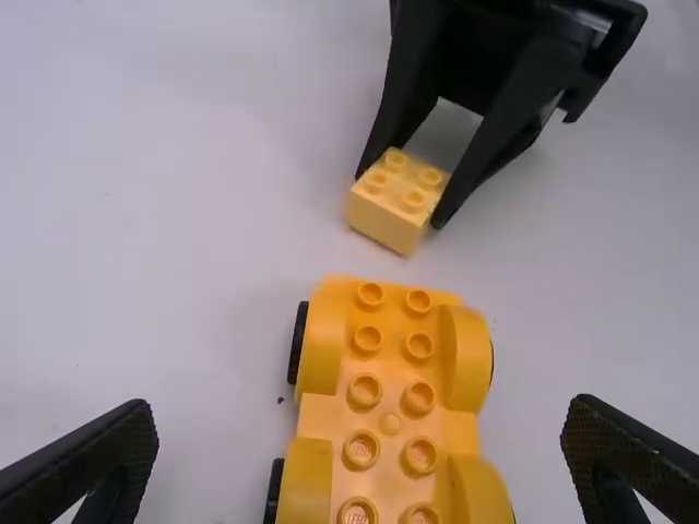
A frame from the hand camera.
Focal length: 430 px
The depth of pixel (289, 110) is 23cm.
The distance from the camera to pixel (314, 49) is 27cm.
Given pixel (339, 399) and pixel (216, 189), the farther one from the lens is pixel (216, 189).
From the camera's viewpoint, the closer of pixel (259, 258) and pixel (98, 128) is pixel (259, 258).
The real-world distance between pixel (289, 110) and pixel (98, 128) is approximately 9cm.
